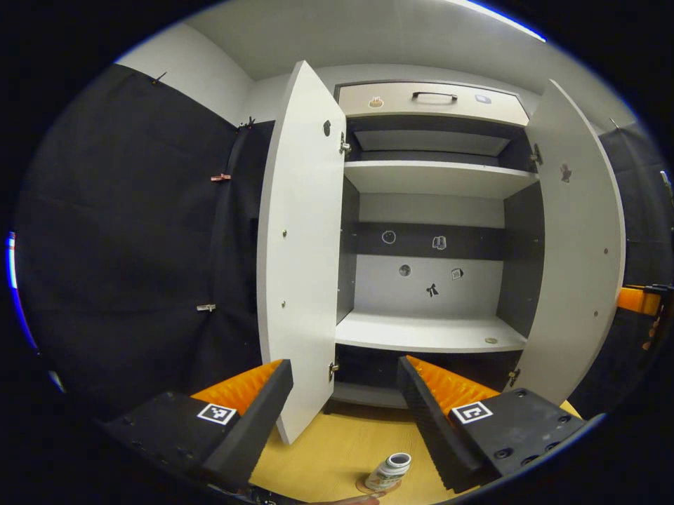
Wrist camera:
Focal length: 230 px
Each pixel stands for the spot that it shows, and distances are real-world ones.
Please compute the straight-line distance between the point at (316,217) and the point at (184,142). Looks like 94cm.
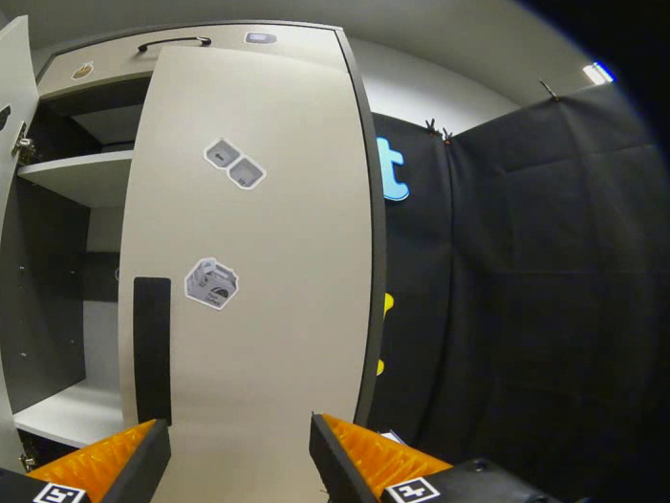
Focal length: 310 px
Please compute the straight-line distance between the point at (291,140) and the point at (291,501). Looks like 49cm.
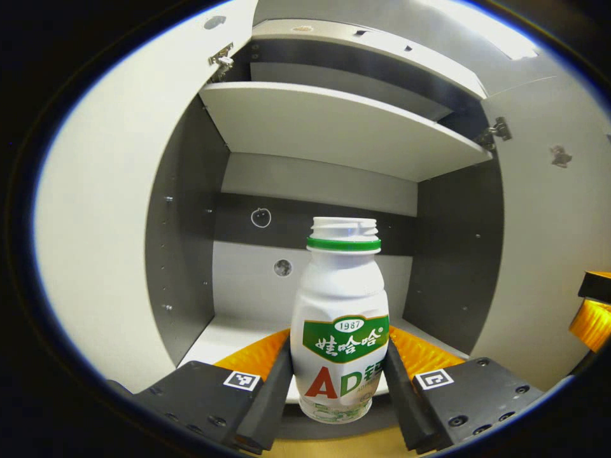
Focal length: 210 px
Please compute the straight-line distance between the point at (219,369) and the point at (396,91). Looks like 55cm.
